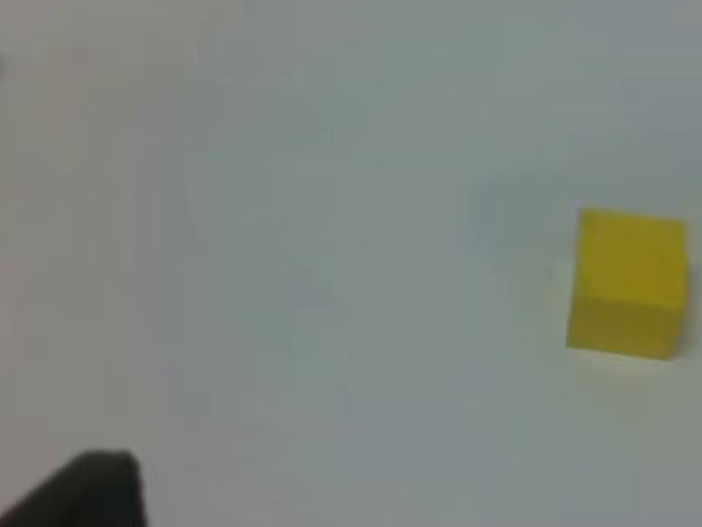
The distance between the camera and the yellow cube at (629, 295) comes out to 37.6cm.
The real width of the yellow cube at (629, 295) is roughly 4.1cm.
